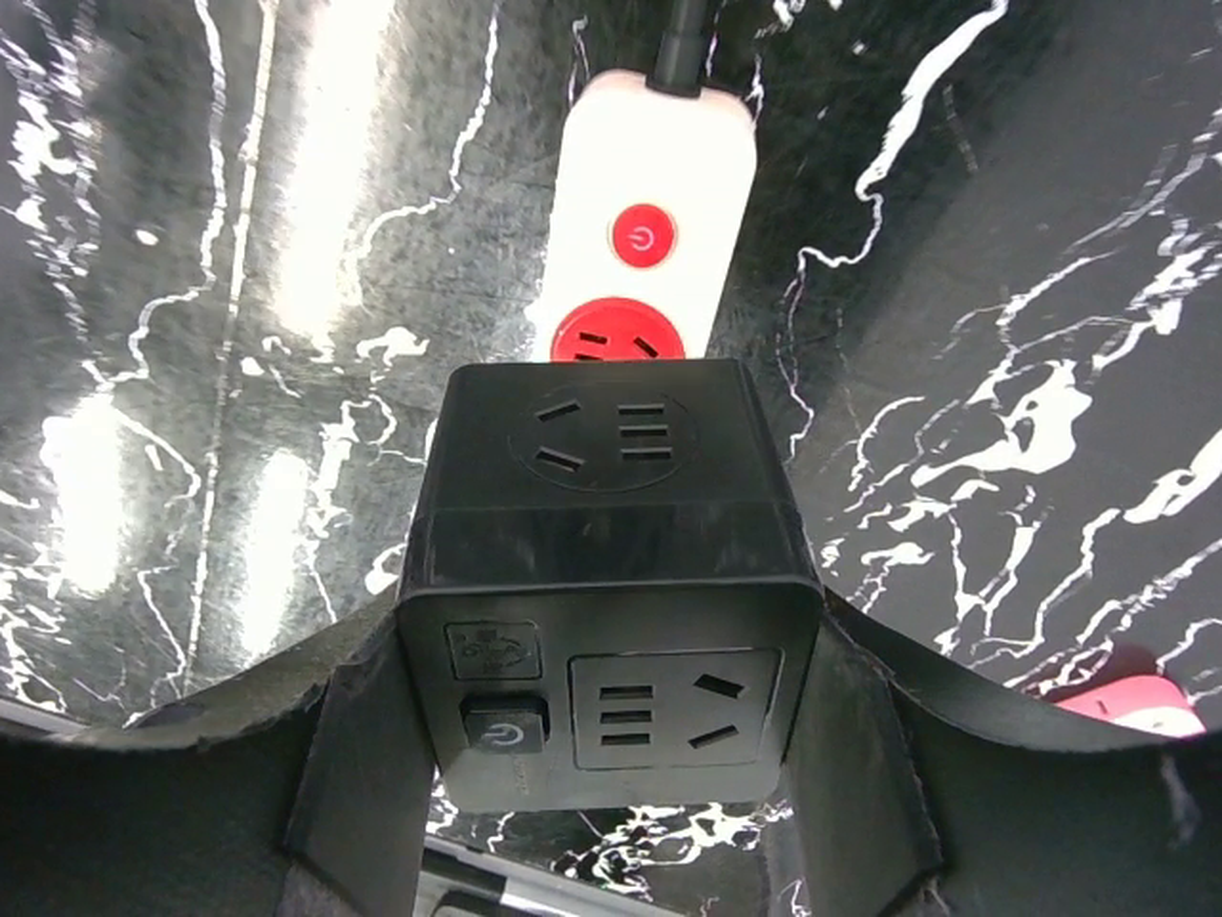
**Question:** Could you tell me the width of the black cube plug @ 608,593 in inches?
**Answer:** 2.2 inches.

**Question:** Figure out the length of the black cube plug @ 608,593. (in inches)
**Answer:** 3.0 inches.

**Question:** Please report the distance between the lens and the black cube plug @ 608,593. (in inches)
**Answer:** 3.8 inches.

